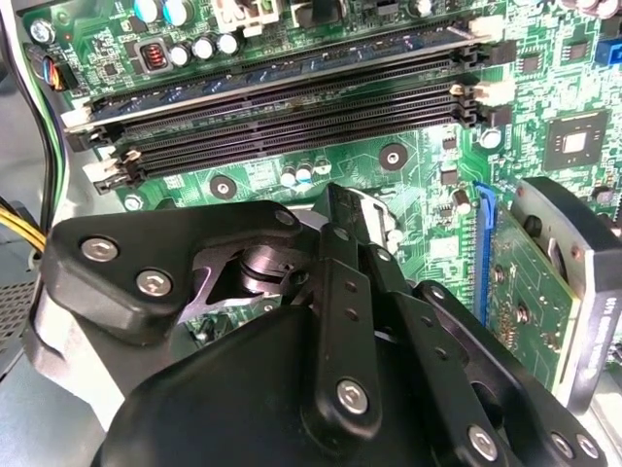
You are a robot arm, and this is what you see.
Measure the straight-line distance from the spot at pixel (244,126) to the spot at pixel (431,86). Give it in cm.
7.2 centimetres.
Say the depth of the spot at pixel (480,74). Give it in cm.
14.1 centimetres.
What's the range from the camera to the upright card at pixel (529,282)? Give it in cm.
13.4 centimetres.
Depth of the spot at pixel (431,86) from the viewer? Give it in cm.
14.0 centimetres.
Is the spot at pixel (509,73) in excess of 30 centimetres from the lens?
No.
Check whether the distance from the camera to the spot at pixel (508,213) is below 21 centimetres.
Yes.
